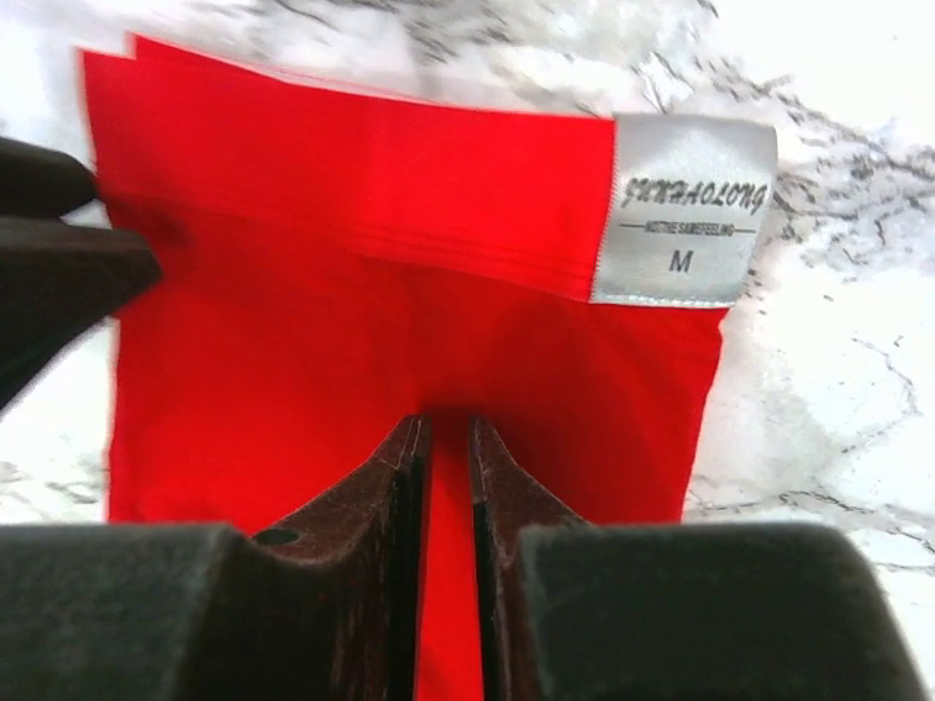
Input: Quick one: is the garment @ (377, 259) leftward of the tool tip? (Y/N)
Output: Y
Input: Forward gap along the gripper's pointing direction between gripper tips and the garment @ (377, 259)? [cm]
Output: Roughly 2.6 cm
